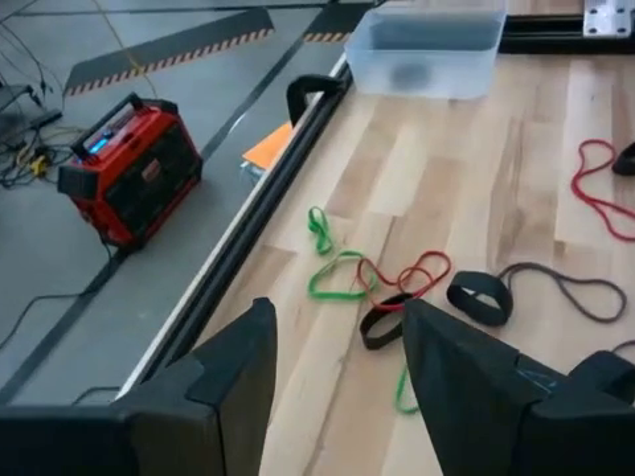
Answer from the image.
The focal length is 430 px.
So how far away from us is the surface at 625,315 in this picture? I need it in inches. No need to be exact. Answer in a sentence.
The surface at 625,315 has a depth from the camera of 13 in.
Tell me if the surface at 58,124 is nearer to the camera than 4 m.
Yes
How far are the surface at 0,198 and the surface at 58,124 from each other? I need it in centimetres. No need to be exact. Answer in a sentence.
The direct distance between the surface at 0,198 and the surface at 58,124 works out to 62 cm.
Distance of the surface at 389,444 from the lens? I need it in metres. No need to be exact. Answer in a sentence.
From where the picture was taken, the surface at 389,444 is about 0.30 m away.
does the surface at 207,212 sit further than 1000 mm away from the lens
Yes
